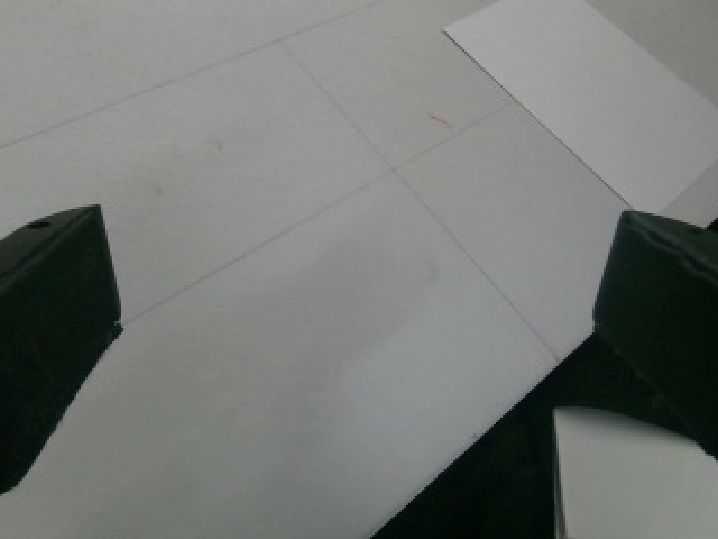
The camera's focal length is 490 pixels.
The surface at (492, 171) is how far from the camera? Round it. -> 0.24 m
Could you estimate how far the surface at (299, 486) is from the camera? Round it. -> 0.16 m
Judging by depth only, is the surface at (440, 196) nearer to the viewer than the surface at (396, 380)? -> No
What's the camera depth reading for the surface at (124, 66)? Round it. -> 0.21 m
I need the depth offset of the surface at (447, 176) relative to the surface at (115, 165), please. Round it. -> 0.04 m
The surface at (115, 165) and the surface at (396, 380): distance? Round it. -> 0.14 m
